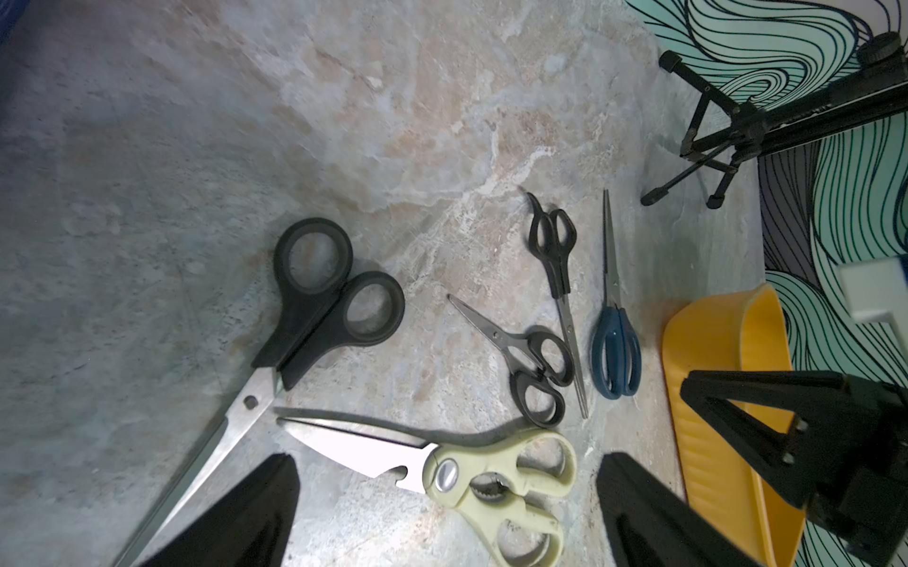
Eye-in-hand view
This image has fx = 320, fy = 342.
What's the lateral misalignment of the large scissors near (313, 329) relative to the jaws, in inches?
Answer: Left 2.3 in.
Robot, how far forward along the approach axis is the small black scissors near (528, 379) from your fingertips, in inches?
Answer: 3.9 in.
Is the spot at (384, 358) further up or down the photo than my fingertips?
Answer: Up.
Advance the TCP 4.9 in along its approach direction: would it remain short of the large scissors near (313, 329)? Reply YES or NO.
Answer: NO.
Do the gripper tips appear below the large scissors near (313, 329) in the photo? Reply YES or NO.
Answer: YES.
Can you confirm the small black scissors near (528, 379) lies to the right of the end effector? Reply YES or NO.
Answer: YES.
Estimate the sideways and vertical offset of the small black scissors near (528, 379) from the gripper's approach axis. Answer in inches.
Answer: Right 2.1 in, down 2.2 in.
